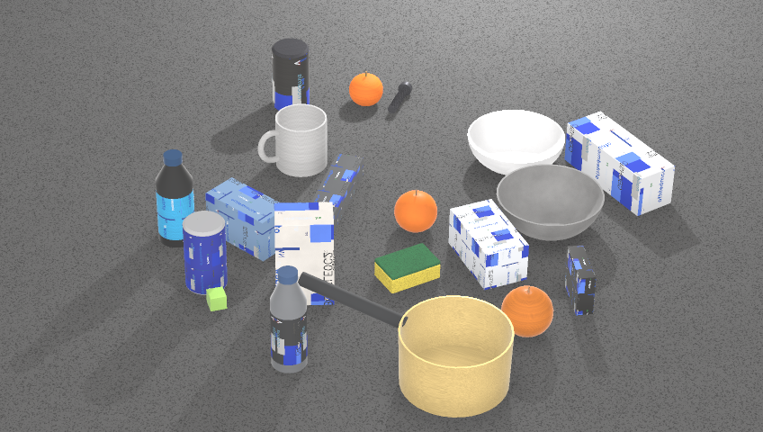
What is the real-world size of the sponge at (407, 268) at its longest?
About 0.10 metres

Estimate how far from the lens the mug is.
About 3.42 metres

